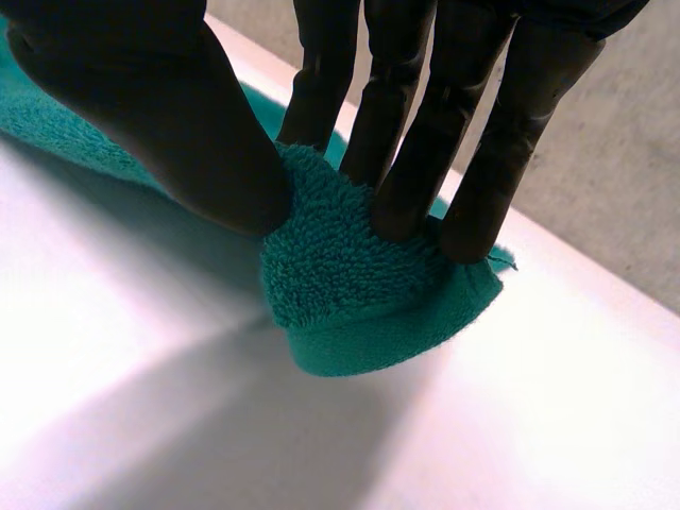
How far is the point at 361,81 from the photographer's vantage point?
2.313 ft

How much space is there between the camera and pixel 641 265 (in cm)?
55.5

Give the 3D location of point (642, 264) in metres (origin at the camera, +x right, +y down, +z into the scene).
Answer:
(0.409, 0.017, 0.554)

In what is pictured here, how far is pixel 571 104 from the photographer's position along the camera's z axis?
556mm

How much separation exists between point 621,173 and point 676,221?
88 millimetres

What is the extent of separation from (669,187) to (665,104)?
0.10 meters

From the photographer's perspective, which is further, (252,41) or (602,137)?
(252,41)

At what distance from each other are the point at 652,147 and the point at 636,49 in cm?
12.1

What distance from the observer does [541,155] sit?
0.59 m

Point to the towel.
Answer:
[360,287]

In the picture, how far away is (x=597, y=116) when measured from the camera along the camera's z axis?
1.782 ft

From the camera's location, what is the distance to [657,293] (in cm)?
55.3

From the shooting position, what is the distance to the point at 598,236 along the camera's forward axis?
574mm

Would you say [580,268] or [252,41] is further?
[252,41]

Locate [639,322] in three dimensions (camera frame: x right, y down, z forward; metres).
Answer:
(0.320, 0.075, 0.438)

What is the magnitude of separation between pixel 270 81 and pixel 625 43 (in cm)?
46.2

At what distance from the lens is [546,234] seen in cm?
58.3
